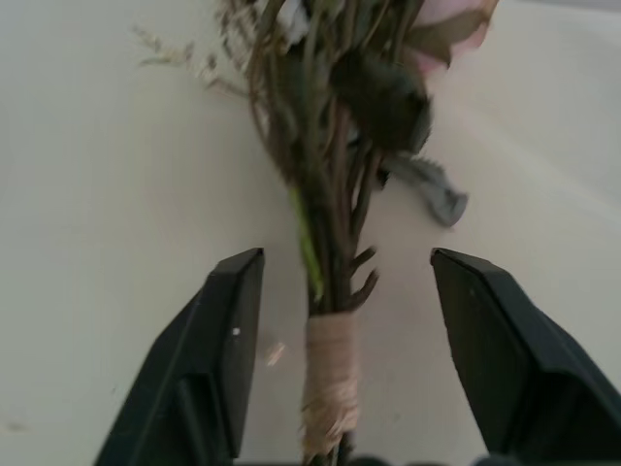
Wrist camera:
### Where in the image can you see the rose bouquet?
(330,291)

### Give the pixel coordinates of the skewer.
not in this picture

### Could you tell me how far apart point (477,27) and point (267,105) really are in inches? A rough figure will do.
roughly 3 inches

### Find the depth of the twine wrap at pixel (330,383). (in inches) A rough figure will do.
roughly 4 inches

